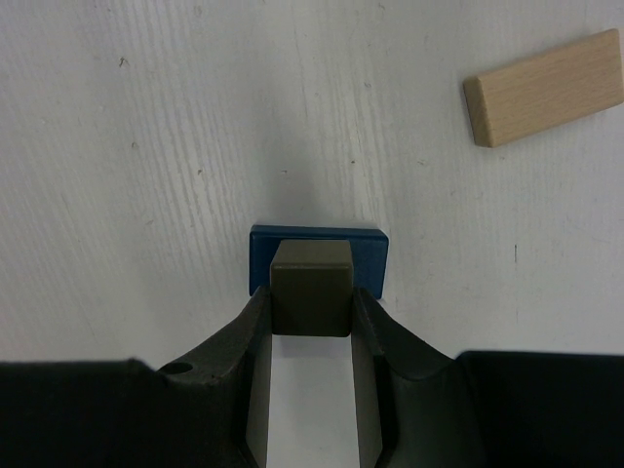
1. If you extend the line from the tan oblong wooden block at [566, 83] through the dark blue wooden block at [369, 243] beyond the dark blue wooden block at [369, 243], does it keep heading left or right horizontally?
left
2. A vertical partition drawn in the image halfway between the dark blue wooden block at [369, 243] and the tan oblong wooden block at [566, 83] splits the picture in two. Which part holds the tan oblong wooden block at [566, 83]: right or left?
right
